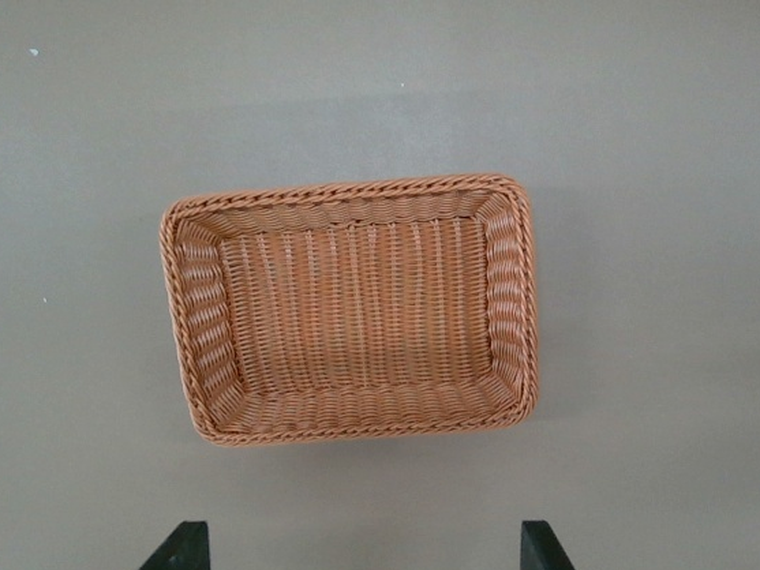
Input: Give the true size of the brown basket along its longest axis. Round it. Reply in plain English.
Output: Around 33 cm long.
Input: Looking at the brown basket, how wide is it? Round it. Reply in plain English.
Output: Around 24 cm, I'd say.
